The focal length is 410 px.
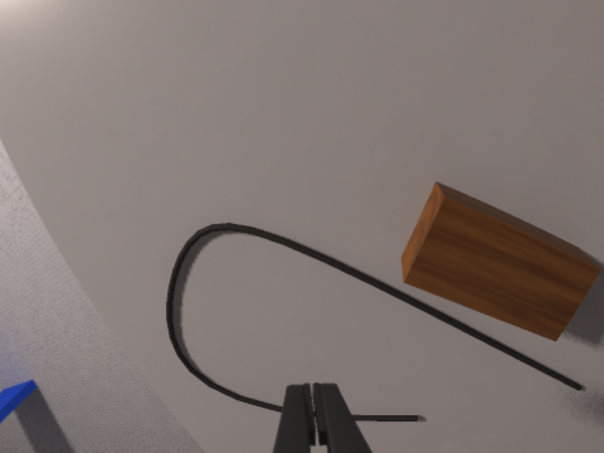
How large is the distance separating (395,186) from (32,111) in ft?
0.80

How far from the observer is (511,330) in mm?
228

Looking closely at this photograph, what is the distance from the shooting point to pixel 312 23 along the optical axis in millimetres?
192

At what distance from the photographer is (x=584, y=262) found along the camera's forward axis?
0.18 metres

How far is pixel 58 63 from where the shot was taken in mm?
222

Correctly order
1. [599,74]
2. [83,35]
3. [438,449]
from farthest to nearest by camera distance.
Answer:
1. [438,449]
2. [83,35]
3. [599,74]

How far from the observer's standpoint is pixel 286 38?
0.20 m

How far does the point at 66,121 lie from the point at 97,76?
40 millimetres

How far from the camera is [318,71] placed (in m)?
0.20

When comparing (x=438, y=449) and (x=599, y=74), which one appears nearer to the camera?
(x=599, y=74)

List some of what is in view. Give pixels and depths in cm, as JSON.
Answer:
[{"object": "block", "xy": [496, 263], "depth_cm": 18.5}]

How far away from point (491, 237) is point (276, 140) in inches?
4.71

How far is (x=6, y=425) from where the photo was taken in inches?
68.93

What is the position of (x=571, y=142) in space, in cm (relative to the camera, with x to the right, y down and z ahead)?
(14.5, -4.4, 18.7)

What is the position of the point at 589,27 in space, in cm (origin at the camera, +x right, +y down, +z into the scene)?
(15.3, -10.4, 16.4)

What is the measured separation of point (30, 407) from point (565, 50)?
226.2cm

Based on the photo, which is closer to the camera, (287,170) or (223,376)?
(287,170)

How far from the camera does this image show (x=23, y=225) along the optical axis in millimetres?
1214
